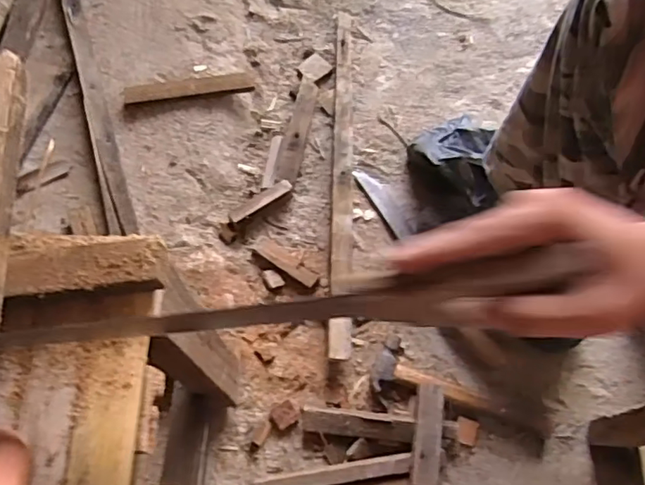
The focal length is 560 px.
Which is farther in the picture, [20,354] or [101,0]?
[101,0]

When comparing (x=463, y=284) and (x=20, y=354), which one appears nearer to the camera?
(x=463, y=284)

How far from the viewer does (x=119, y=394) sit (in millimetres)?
346

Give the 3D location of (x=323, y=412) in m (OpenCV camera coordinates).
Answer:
(0.001, 0.225, 0.738)

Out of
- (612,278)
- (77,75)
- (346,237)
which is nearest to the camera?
(612,278)

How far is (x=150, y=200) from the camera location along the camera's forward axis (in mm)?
853

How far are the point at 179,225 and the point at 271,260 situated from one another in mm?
150

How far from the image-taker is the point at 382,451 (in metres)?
0.735

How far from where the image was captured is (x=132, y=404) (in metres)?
0.346

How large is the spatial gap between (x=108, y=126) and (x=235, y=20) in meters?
0.309

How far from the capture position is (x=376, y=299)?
10.72 inches

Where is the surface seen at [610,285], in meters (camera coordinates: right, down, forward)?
(0.134, 0.020, 0.259)

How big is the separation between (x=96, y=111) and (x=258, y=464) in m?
0.594

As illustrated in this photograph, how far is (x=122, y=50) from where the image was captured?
0.960 metres

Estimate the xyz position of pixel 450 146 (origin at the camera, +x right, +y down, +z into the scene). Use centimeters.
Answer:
(18.7, -14.1, 81.7)

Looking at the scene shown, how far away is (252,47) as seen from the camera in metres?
0.990

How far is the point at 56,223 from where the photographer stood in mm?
832

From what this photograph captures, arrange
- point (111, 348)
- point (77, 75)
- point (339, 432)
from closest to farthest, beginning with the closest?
1. point (111, 348)
2. point (339, 432)
3. point (77, 75)

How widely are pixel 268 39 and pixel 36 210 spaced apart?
0.490 metres

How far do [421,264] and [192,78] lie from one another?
0.767 meters

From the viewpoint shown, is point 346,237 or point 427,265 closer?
point 427,265

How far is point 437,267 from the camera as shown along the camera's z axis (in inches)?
10.60

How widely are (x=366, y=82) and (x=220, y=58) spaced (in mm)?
256
